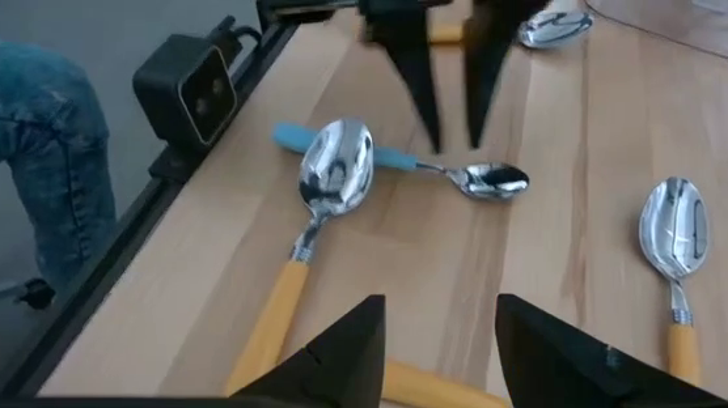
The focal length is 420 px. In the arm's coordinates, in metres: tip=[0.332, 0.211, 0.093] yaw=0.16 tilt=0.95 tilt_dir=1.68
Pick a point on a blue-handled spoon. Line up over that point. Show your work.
Blue-handled spoon: at (482, 177)
Going straight down, the gripper lands at: (412, 390)
Offset right in the picture ~ 0.042 m
Offset up in the picture ~ 0.124 m
Picture right, in the arm's axes = (cos(yaw), sin(yaw)) = (cos(0.16), sin(0.16)) = (0.987, 0.159)
Picture up, in the arm's axes = (-sin(yaw), cos(yaw)) = (-0.159, 0.987)
Move = offset right * picture right + offset up * picture up = 0.042 * (0.987, 0.159) + 0.124 * (-0.159, 0.987) = (0.022, 0.129) m
New position = tip + move = (0.332, 0.211) + (0.022, 0.129) = (0.354, 0.340) m
Length of the move = sqrt(0.022**2 + 0.129**2) = 0.131 m
Already lined up (within 0.02 m)? 0.131 >= 0.02, so no
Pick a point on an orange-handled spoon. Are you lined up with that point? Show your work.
Orange-handled spoon: at (321, 196)
Going straight down, the gripper lands at: (412, 390)
Offset right in the picture ~ -0.050 m
Offset up in the picture ~ 0.100 m
Picture right, in the arm's axes = (cos(yaw), sin(yaw)) = (cos(0.16), sin(0.16)) = (0.987, 0.159)
Picture up, in the arm's axes = (-sin(yaw), cos(yaw)) = (-0.159, 0.987)
Move = offset right * picture right + offset up * picture up = -0.050 * (0.987, 0.159) + 0.100 * (-0.159, 0.987) = (-0.065, 0.091) m
New position = tip + move = (0.332, 0.211) + (-0.065, 0.091) = (0.267, 0.302) m
Length of the move = sqrt((-0.065)**2 + 0.091**2) = 0.112 m
Lined up (within 0.02 m)? 0.112 >= 0.02, so no
